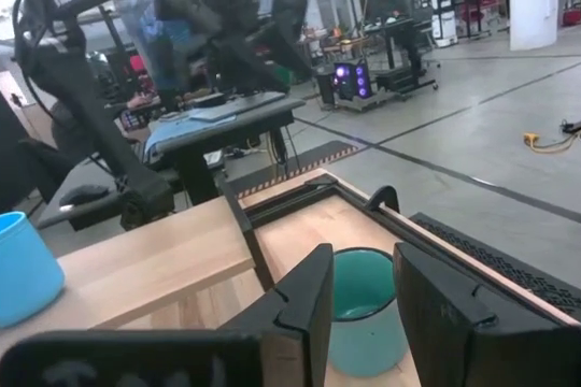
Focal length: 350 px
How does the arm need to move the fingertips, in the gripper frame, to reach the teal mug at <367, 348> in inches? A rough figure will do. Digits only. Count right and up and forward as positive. 1, -8, 7
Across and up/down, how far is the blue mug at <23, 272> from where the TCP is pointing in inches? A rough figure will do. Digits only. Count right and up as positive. -12, -5
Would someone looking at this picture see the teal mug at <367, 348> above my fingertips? no
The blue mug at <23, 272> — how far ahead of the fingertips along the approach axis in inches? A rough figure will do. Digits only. 7
